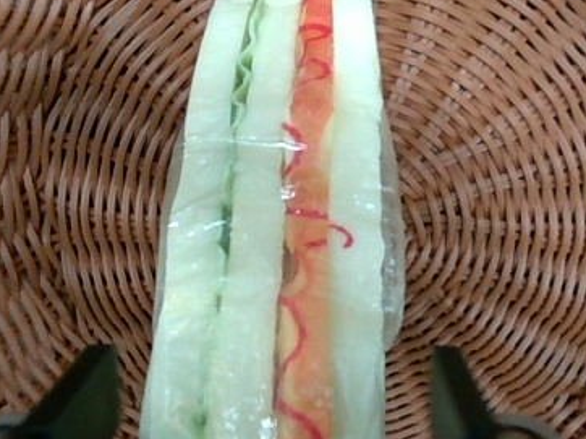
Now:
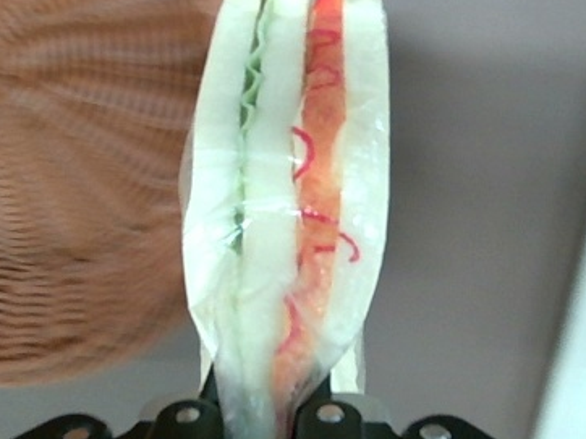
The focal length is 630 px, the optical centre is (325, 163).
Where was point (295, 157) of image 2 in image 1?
moved
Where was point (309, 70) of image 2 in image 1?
moved
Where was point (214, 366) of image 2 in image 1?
on the gripper
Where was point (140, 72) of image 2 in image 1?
[540, 303]
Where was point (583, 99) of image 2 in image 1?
out of view
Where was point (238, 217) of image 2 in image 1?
moved
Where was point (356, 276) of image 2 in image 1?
moved
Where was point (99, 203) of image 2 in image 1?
[409, 427]
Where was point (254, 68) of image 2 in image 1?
moved
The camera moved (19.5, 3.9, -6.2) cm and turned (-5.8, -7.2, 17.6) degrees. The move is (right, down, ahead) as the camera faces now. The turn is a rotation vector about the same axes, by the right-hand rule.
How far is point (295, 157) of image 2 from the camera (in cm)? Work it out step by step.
Same point in image 1: it moved, so can't triangulate
Depth: about 14.8 cm
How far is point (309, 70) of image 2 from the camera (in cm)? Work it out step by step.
Same point in image 1: it moved, so can't triangulate
Depth: about 16.4 cm
